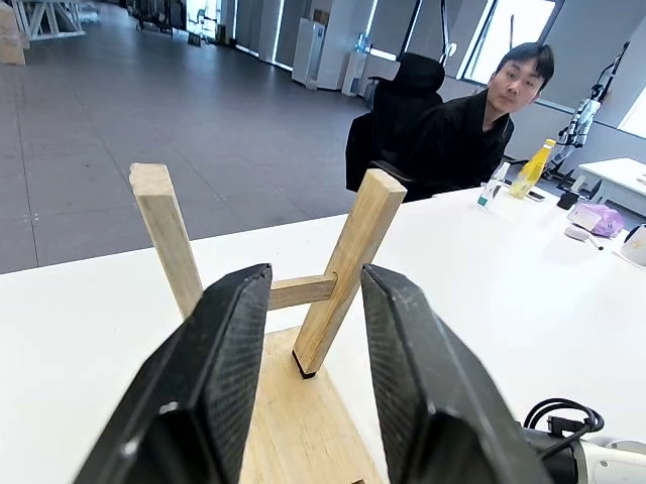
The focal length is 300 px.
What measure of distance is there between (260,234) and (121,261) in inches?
8.56

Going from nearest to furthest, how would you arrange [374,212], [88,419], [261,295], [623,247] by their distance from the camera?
[261,295] < [374,212] < [88,419] < [623,247]

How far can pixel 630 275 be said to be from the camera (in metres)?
0.809

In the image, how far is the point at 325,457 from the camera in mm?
273

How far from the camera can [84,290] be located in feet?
1.233

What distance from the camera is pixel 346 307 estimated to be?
26.3cm

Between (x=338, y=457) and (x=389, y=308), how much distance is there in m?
0.266

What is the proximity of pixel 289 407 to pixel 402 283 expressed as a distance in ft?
0.880

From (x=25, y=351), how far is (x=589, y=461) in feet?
1.686

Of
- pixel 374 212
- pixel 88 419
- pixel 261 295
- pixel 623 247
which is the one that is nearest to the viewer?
pixel 261 295

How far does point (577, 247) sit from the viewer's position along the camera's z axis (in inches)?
34.46

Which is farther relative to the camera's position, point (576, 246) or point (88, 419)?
point (576, 246)

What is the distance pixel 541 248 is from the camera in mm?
806

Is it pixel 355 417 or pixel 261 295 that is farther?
pixel 355 417

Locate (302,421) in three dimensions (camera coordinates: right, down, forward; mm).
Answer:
(-19, 157, 292)

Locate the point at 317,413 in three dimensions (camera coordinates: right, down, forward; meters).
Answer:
(-0.005, 0.154, 0.301)

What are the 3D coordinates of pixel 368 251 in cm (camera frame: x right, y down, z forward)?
(3.1, -0.4, 20.6)

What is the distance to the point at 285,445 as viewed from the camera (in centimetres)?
27.3

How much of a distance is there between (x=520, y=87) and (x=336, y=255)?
1.064 meters

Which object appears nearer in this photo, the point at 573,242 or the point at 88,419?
the point at 88,419

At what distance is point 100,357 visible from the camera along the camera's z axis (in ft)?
1.047

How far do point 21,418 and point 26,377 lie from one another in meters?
0.044

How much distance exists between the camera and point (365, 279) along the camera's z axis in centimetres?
9.1
